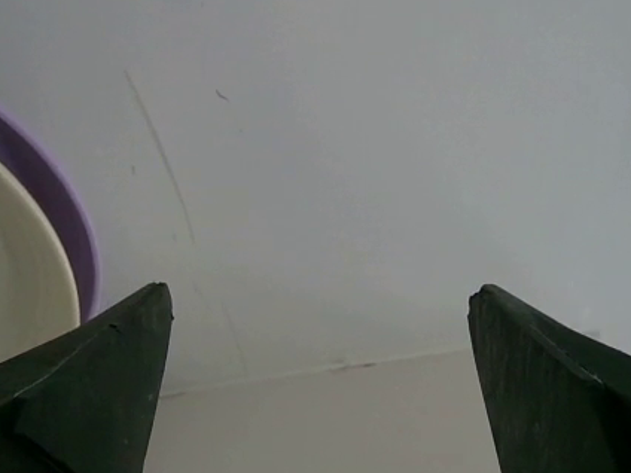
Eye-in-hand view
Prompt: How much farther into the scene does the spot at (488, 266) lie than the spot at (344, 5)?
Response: 0.127 m

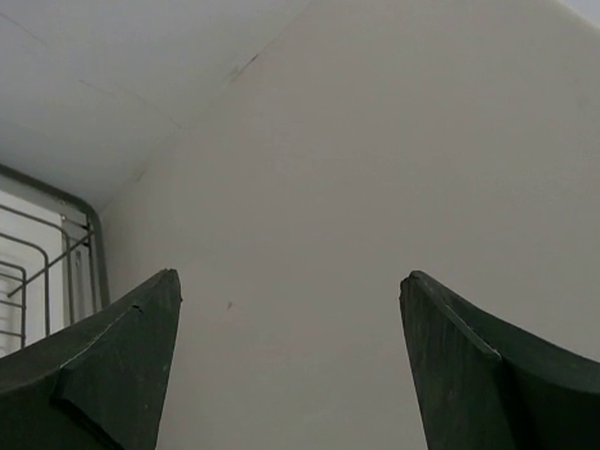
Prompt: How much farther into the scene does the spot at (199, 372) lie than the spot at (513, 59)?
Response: 0.091 m

